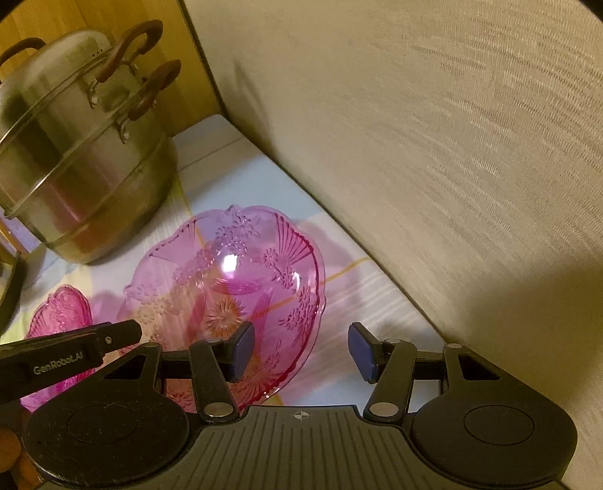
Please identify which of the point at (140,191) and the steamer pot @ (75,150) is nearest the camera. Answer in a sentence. Measured from the camera, the closer of the point at (140,191) and the steamer pot @ (75,150) is the steamer pot @ (75,150).
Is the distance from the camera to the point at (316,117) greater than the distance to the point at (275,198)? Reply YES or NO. NO
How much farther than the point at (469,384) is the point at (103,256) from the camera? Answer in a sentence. From the camera, the point at (103,256) is more distant than the point at (469,384) by 27.4 cm.
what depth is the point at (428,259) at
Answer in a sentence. Looking through the camera, the point at (428,259) is about 17.3 cm away.
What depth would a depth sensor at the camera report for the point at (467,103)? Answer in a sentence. The range from the camera to the point at (467,103) is 8.1 cm.
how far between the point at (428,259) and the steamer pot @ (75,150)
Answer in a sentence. From the point at (428,259) to the steamer pot @ (75,150) it is 34.3 cm.
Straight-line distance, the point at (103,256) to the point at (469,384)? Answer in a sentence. The 3D distance between the point at (103,256) and the point at (469,384) comes to 43.0 cm.
